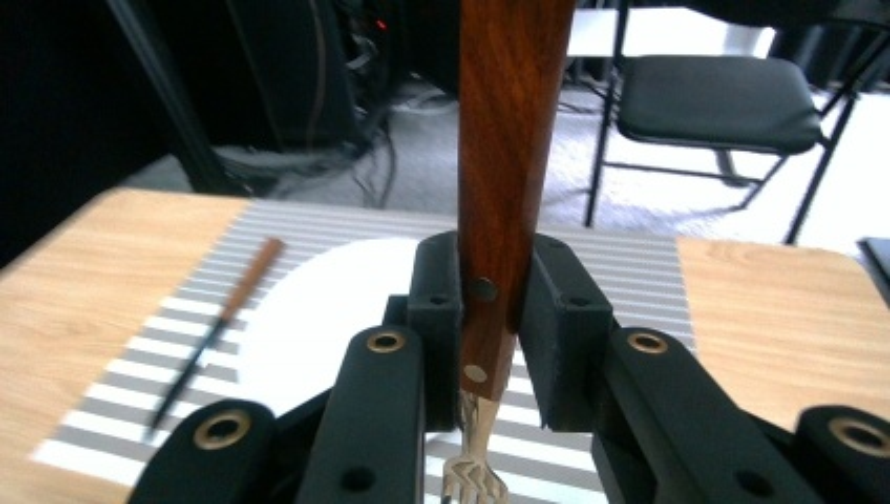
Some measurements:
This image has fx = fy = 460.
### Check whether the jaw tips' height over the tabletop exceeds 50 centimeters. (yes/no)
no

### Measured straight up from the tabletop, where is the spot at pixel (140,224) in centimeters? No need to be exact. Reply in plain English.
Relative to the tabletop, the height of the spot at pixel (140,224) is 0 centimeters.

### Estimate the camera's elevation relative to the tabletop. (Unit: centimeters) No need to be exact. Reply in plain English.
The lens's height over the tabletop is 29 centimeters.

